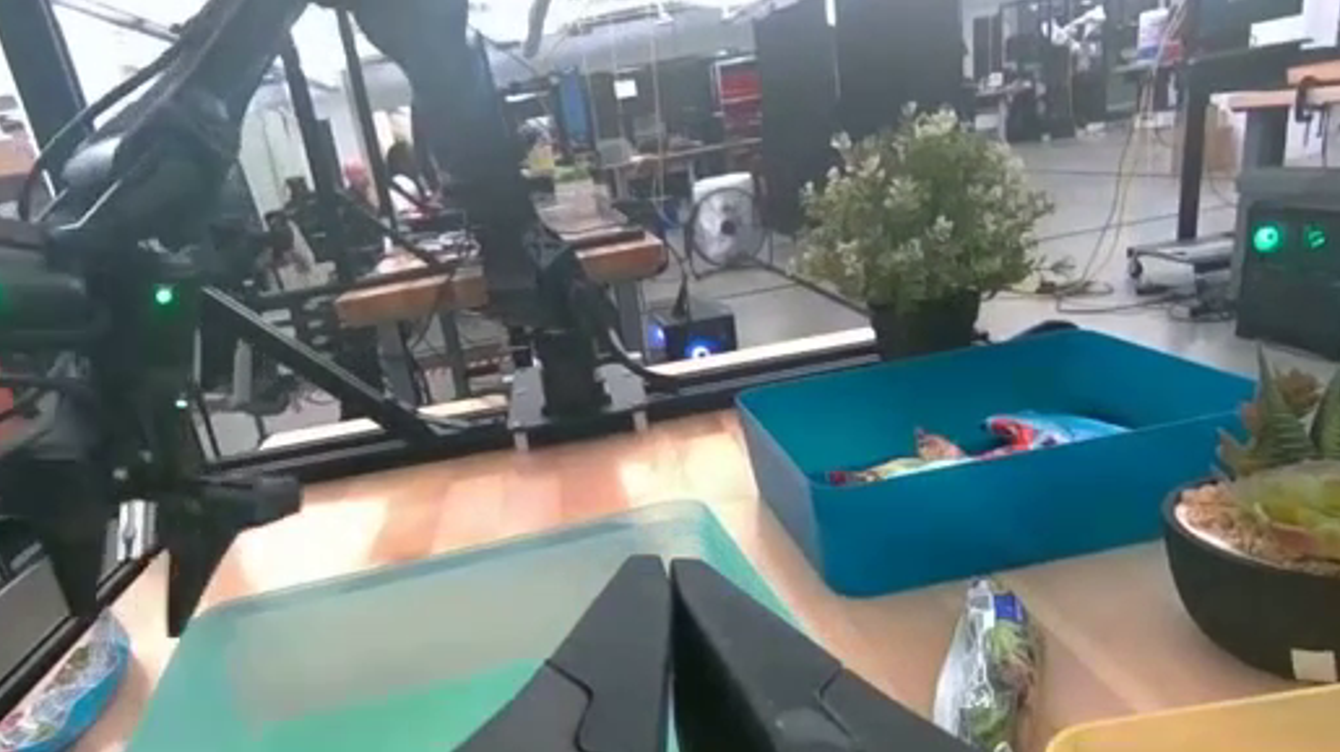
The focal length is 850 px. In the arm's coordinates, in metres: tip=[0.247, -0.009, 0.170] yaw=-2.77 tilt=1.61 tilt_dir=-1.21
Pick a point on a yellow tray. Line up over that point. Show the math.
Yellow tray: pixel (1338, 729)
Going straight down, the gripper lands: below the picture
Error right in the picture ~ 0.180 m
Error up in the picture ~ 0.105 m
Picture right, in the arm's axes = (cos(yaw), sin(yaw)) = (cos(-2.77), sin(-2.77)) = (-0.932, -0.363)
Picture up, in the arm's axes = (-sin(yaw), cos(yaw)) = (0.363, -0.932)
Move = error right * picture right + error up * picture up = 0.180 * (-0.932, -0.363) + 0.105 * (0.363, -0.932) = (-0.130, -0.163) m
Target = tip + move = (0.247, -0.009) + (-0.130, -0.163) = (0.117, -0.172) m
Length of the move = sqrt((-0.130)**2 + (-0.163)**2) = 0.208 m
Lined up before moving (within 0.02 m)? 0.208 >= 0.02, so no
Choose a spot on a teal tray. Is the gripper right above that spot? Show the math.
Teal tray: pixel (331, 672)
Going straight down, the gripper lands: below the picture
Error right in the picture ~ -0.176 m
Error up in the picture ~ 0.278 m
Picture right, in the arm's axes = (cos(yaw), sin(yaw)) = (cos(-2.77), sin(-2.77)) = (-0.932, -0.363)
Picture up, in the arm's axes = (-sin(yaw), cos(yaw)) = (0.363, -0.932)
Move = error right * picture right + error up * picture up = -0.176 * (-0.932, -0.363) + 0.278 * (0.363, -0.932) = (0.265, -0.195) m
Target = tip + move = (0.247, -0.009) + (0.265, -0.195) = (0.512, -0.204) m
Length of the move = sqrt(0.265**2 + (-0.195)**2) = 0.329 m
Lined up (within 0.02 m)? 0.329 >= 0.02, so no
